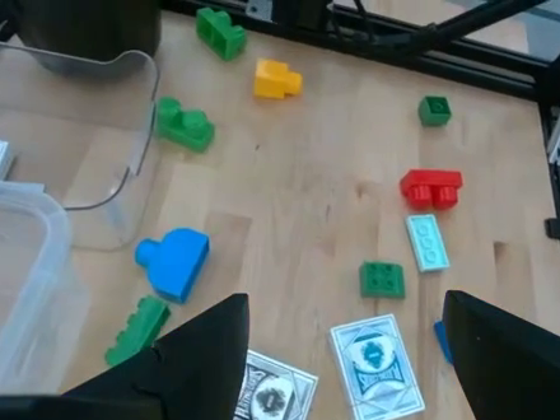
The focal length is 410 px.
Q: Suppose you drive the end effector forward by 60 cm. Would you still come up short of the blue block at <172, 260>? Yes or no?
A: No
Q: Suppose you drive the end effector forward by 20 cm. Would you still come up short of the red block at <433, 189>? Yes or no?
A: Yes
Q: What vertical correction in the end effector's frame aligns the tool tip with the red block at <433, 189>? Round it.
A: Move the gripper 0.06 m down.
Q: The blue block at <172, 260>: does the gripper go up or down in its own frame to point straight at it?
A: You'd move down.
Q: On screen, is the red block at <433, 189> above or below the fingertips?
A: In the picture, the red block at <433, 189> is above the fingertips.
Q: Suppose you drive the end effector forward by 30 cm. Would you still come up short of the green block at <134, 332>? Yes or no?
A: No
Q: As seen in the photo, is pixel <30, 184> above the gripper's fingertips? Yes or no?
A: Yes.
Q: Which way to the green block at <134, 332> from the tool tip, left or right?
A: The answer is left.
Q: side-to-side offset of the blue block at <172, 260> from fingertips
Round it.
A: Maybe 0.13 m to the left.
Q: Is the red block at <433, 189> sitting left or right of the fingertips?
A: For the red block at <433, 189>, it's right.
